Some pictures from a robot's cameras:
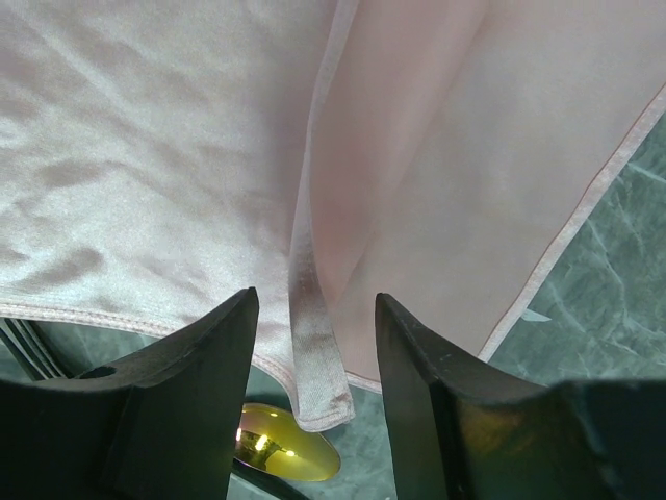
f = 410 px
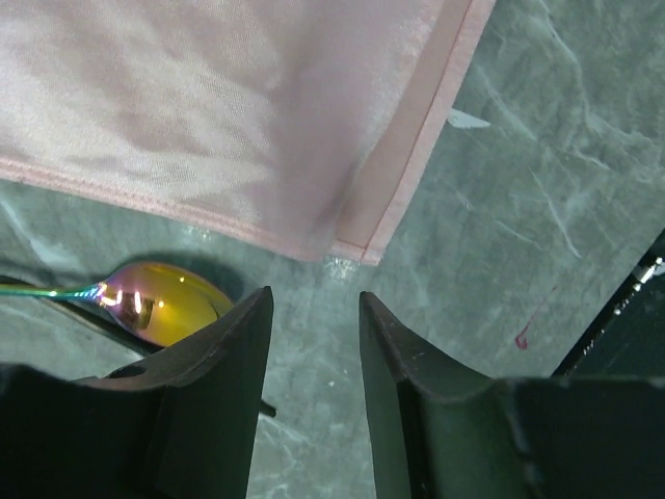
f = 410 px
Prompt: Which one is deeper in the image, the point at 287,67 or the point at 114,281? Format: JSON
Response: {"answer": "point at 114,281"}

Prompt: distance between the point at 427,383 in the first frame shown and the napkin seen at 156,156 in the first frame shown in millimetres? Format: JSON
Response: {"answer_mm": 140}

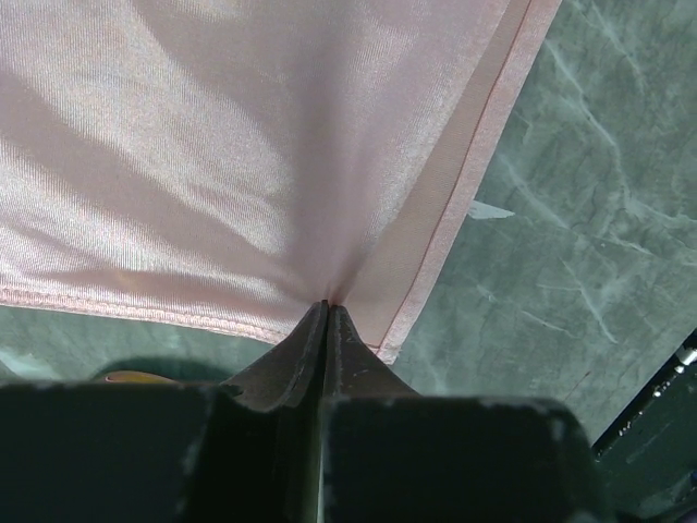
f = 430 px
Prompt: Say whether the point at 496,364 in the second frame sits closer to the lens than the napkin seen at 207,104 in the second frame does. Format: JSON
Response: {"answer": false}

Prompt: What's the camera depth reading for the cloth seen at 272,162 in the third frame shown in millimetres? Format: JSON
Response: {"answer_mm": 133}

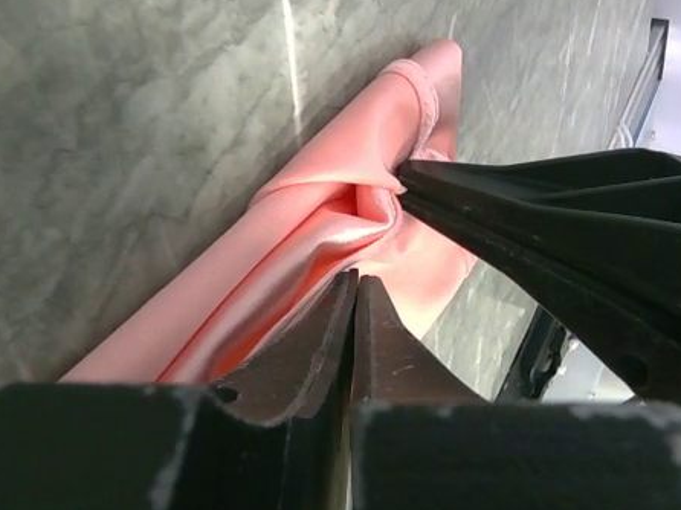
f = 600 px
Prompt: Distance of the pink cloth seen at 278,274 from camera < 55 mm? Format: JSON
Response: {"answer": false}

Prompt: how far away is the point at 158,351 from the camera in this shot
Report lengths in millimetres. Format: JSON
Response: {"answer_mm": 118}

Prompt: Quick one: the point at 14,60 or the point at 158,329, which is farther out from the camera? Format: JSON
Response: {"answer": "point at 158,329"}

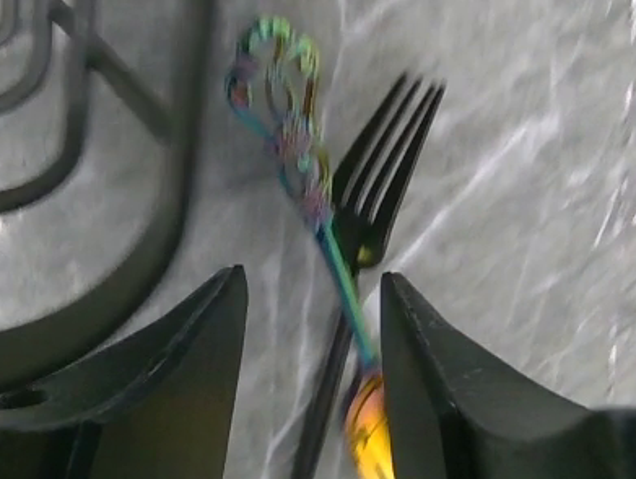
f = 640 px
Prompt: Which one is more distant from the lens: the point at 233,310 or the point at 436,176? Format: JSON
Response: {"answer": "point at 436,176"}

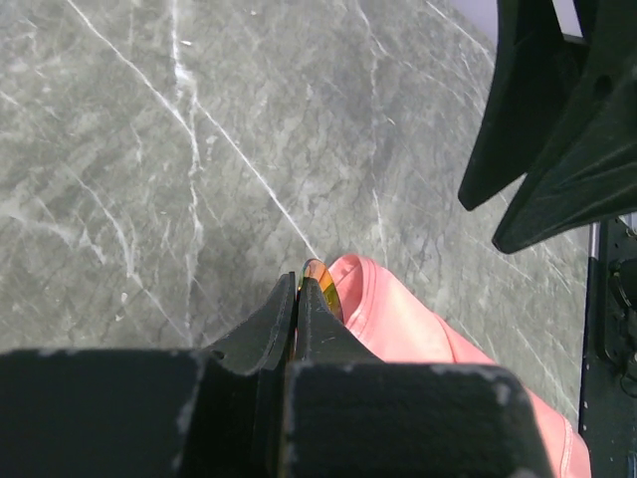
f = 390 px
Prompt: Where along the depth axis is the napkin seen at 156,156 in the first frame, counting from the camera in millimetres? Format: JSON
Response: {"answer_mm": 162}

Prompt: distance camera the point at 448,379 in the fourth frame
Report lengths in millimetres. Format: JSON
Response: {"answer_mm": 82}

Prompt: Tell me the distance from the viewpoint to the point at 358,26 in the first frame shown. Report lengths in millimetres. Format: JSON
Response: {"answer_mm": 147}

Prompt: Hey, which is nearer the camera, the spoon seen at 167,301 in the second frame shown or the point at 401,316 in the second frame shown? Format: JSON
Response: {"answer": "spoon seen at 167,301 in the second frame shown"}

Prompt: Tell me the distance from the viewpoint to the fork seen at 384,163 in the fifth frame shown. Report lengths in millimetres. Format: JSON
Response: {"answer_mm": 203}

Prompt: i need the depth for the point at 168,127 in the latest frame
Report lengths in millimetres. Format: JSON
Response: {"answer_mm": 260}

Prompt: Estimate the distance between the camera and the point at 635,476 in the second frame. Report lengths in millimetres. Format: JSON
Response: {"answer_mm": 29}

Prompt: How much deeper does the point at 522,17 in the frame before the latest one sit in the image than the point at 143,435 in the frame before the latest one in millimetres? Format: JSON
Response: {"answer_mm": 126}

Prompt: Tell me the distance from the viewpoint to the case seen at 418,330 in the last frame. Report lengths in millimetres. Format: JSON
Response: {"answer_mm": 265}

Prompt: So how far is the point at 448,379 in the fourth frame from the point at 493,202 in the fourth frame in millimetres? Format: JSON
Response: {"answer_mm": 76}

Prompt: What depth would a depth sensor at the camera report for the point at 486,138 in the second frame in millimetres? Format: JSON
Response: {"answer_mm": 164}

